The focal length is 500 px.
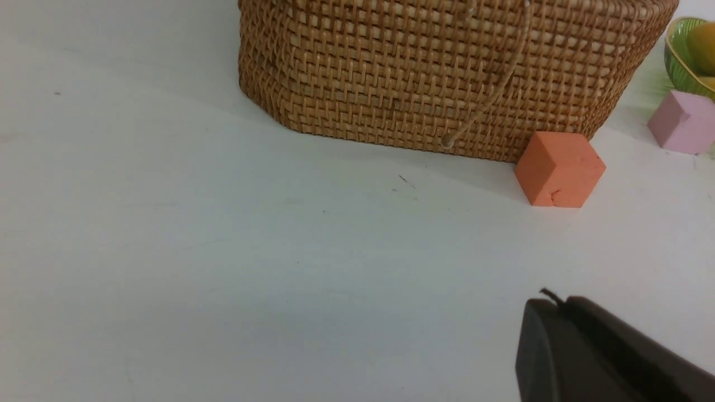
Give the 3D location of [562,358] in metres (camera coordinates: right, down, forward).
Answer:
(0.036, 0.027, 0.090)

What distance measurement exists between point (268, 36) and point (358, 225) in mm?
130

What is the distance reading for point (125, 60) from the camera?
1.166 feet

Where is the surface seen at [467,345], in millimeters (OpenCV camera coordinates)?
(52, 67, 246)

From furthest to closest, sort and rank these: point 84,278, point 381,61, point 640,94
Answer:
point 640,94
point 381,61
point 84,278

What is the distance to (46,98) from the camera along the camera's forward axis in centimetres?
30.5

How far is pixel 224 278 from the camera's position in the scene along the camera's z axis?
0.240 m

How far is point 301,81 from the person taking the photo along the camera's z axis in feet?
1.032

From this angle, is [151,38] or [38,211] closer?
[38,211]

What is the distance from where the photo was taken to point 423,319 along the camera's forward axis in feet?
0.823

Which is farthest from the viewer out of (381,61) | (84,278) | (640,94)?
(640,94)

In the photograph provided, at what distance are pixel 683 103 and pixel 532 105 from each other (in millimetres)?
197

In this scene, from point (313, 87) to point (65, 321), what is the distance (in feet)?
0.616

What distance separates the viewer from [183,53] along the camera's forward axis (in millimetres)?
380

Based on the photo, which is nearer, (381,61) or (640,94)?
(381,61)

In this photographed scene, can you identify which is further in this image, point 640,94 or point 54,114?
point 640,94

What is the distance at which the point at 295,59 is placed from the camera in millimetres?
306

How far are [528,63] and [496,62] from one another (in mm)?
19

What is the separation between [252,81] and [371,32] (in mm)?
95

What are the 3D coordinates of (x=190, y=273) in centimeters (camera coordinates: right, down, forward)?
(-8.0, 3.1, 23.8)

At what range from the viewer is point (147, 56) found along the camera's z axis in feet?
1.201

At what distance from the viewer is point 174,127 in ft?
1.029

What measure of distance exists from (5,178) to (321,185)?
162 mm
